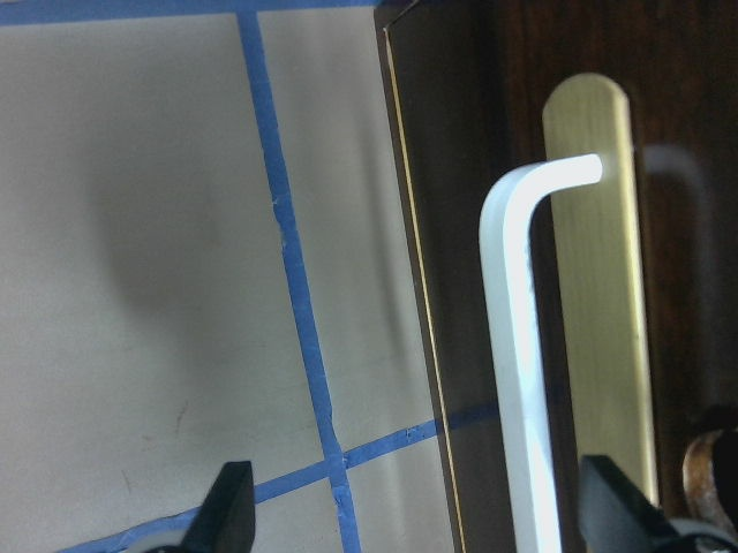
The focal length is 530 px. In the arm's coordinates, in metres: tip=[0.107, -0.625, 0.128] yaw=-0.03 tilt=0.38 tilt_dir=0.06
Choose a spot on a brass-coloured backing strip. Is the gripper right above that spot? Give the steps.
Brass-coloured backing strip: at (585, 112)
Spot straight below the gripper: (306, 370)
Offset right in the picture: about 0.039 m
Offset up in the picture: about 0.101 m
Picture right, in the arm's axes = (cos(yaw), sin(yaw)) = (cos(-0.03), sin(-0.03)) = (1.000, -0.030)
Picture up, in the arm's axes = (-sin(yaw), cos(yaw)) = (0.030, 1.000)
Move = offset right * picture right + offset up * picture up = 0.039 * (1.000, -0.030) + 0.101 * (0.030, 1.000) = (0.042, 0.100) m
Target = tip + move = (0.107, -0.625) + (0.042, 0.100) = (0.149, -0.525) m
Length of the move = sqrt(0.042^2 + 0.100^2) = 0.108 m
Lined up (within 0.02 m)? 0.108 >= 0.02, so no
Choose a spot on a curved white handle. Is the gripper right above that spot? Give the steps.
Curved white handle: at (516, 195)
Spot straight below the gripper: (306, 370)
Offset right in the picture: about 0.018 m
Offset up in the picture: about 0.080 m
Picture right, in the arm's axes = (cos(yaw), sin(yaw)) = (cos(-0.03), sin(-0.03)) = (1.000, -0.030)
Picture up, in the arm's axes = (-sin(yaw), cos(yaw)) = (0.030, 1.000)
Move = offset right * picture right + offset up * picture up = 0.018 * (1.000, -0.030) + 0.080 * (0.030, 1.000) = (0.020, 0.079) m
Target = tip + move = (0.107, -0.625) + (0.020, 0.079) = (0.127, -0.546) m
Length of the move = sqrt(0.020^2 + 0.079^2) = 0.081 m
Lined up (within 0.02 m)? 0.081 >= 0.02, so no
